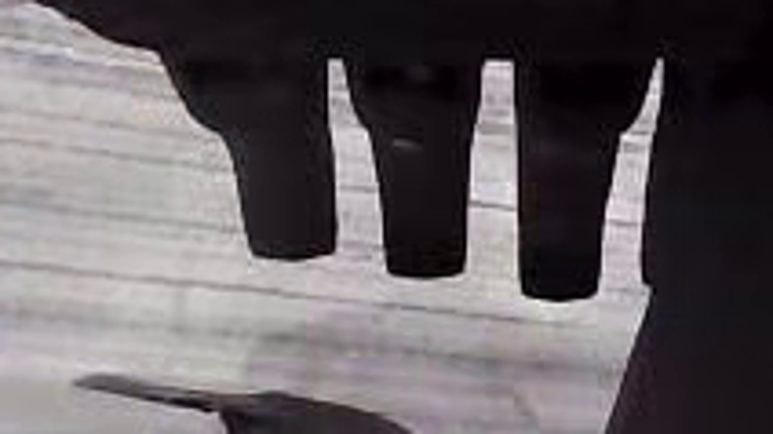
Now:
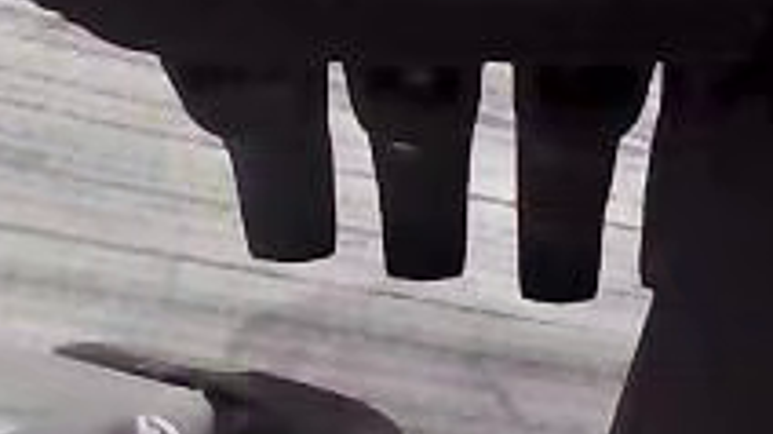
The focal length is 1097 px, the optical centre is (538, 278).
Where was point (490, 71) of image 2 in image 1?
on the gripper
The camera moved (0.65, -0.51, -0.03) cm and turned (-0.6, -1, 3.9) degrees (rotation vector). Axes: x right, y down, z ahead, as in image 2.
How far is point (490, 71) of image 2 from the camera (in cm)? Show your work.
Match in image 1: it moves with the camera, so can't triangulate
Depth by eye ≈ 10.2 cm
